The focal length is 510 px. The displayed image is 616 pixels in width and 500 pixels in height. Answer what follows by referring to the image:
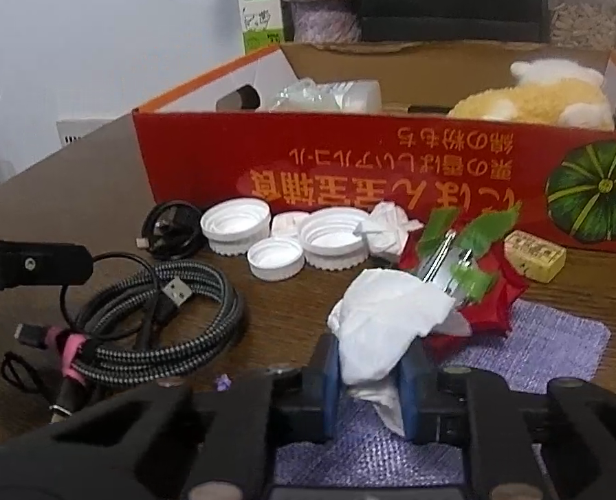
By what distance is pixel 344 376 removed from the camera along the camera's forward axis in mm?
122

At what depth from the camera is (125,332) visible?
0.241m

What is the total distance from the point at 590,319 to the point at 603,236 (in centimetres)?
5.7

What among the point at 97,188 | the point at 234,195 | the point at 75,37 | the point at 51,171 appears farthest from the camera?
the point at 75,37

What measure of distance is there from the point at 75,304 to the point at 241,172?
0.415 ft

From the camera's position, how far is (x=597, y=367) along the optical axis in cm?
17.6

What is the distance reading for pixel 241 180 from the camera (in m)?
0.310

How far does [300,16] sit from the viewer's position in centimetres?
73.0

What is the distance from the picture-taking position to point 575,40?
0.561 m

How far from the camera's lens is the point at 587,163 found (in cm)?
21.9

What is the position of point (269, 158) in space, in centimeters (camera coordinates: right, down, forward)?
(-2.2, -5.3, 29.2)

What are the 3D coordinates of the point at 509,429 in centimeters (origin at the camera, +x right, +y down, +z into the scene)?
(3.1, 2.9, 7.2)

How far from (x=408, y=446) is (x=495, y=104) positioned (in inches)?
7.23

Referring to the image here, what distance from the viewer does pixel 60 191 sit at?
16.61 inches

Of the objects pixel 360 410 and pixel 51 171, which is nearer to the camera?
pixel 360 410

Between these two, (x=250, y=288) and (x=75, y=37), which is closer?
(x=250, y=288)

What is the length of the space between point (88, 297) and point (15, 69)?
1395mm

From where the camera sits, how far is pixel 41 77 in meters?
1.252

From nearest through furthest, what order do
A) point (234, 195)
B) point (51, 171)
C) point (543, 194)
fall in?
1. point (543, 194)
2. point (234, 195)
3. point (51, 171)

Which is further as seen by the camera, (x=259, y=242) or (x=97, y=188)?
(x=97, y=188)

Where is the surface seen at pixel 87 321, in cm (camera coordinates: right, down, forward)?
(-11.2, 3.6, 24.0)

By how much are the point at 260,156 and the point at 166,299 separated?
0.100 meters

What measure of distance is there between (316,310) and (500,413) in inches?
6.50
